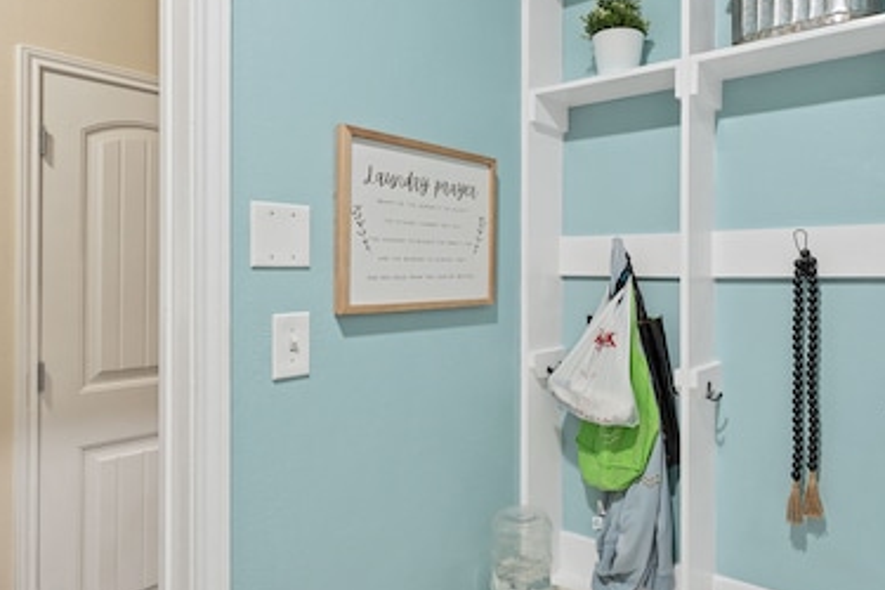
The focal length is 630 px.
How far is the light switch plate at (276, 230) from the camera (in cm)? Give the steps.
Edge pixels: (280, 202), (280, 269)
Actual size ≈ 12.7 cm
Apparent size = 269 - 202 = 67 px
Distance = focal length · actual size / apparent size = 630 · 12.7 / 67 = 119.4 cm
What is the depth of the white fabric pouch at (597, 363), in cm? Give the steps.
Edge pixels: (627, 282), (629, 426)
Actual size ≈ 38.0 cm
Apparent size = √((629 - 627)² + (426 - 282)²) = 144 px
Distance = focal length · actual size / apparent size = 630 · 38.0 / 144 = 166.2 cm
